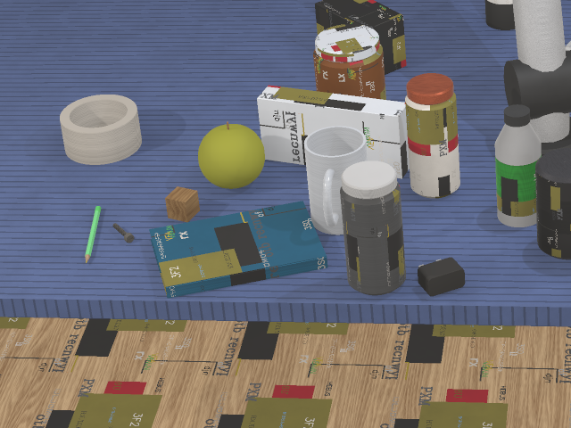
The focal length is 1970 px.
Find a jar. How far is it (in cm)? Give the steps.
Position in the image: (373, 227)
Edge pixels: (368, 160), (377, 294)
Apparent span = √((377 - 368)² + (294 - 160)²) = 134 px
True span ≈ 15.2 cm
Depth = focal length · true span / apparent span = 1970 · 15.2 / 134 = 223.5 cm
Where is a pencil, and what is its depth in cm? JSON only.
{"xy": [93, 233], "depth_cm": 239.1}
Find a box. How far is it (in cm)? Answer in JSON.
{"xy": [331, 110], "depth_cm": 243.3}
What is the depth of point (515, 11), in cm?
237.6
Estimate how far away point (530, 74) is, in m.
2.375
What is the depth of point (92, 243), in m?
2.374
